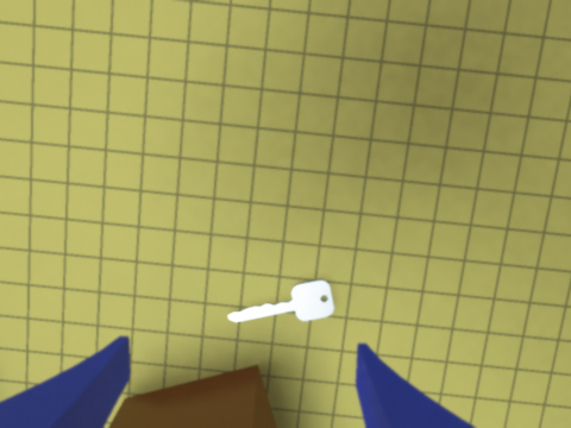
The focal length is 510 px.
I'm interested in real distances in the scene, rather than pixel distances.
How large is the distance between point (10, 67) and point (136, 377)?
166 mm

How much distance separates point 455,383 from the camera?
268 mm

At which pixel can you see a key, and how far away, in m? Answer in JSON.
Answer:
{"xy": [300, 303], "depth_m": 0.255}

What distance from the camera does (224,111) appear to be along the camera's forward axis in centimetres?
24.2

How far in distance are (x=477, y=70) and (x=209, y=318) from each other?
0.177m

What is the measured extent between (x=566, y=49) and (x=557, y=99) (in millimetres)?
23

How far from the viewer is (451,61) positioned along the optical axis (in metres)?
0.239

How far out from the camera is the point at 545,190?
251mm

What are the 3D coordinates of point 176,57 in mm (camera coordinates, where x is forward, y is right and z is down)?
(237, -51, -73)

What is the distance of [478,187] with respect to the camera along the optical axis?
0.820 feet

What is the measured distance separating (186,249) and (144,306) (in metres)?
0.037

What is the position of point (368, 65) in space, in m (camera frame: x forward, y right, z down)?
(0.239, 0.038, -0.069)

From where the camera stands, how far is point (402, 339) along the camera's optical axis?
0.263 m

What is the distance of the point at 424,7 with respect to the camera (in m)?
0.235

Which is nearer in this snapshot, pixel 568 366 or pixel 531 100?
pixel 531 100

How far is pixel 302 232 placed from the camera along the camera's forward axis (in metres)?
0.252
